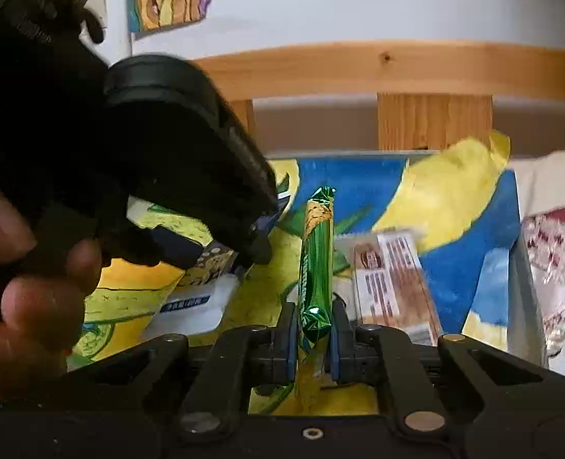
Find the distance between the point at (486, 263) and the camera.
Roughly 8.0 in

Please tell me the depth of the point at (359, 133) as seen from the camera.
Roughly 15.6 in

I'm trying to tell which is farther from the camera, the point at (521, 250) or the point at (280, 338).
The point at (521, 250)

I'm trying to figure out if the point at (134, 4) or the point at (224, 273) is closer to the camera. Which?
The point at (224, 273)

Could you estimate how far the point at (370, 375) is from the camera?
Roughly 3.6 in

What is the distance between the point at (134, 4) and the point at (486, 263), measured point to point?
Roughly 22.0 in

